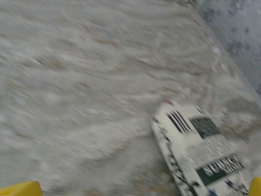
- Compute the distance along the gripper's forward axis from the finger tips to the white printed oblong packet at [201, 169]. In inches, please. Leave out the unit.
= 2.5
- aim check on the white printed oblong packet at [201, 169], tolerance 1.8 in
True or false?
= False
